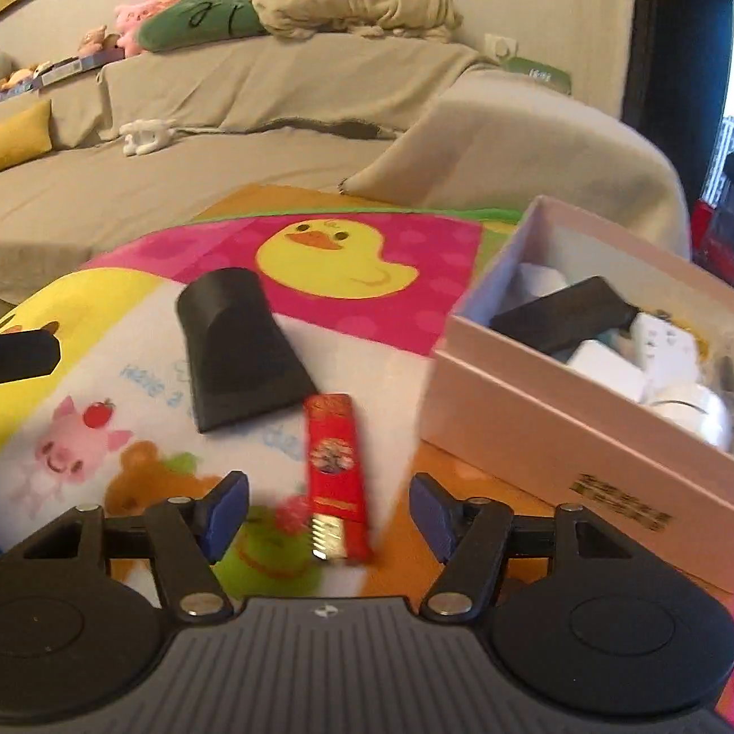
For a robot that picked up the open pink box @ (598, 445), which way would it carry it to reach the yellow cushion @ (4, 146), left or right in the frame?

Left

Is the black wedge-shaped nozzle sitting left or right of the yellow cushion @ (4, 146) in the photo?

Right

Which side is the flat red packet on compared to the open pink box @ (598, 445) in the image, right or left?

Left

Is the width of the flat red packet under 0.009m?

No

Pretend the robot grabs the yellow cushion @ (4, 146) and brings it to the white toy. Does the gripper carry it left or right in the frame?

Right

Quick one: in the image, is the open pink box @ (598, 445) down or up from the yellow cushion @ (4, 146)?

Down

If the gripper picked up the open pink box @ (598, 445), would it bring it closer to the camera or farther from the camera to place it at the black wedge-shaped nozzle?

Farther

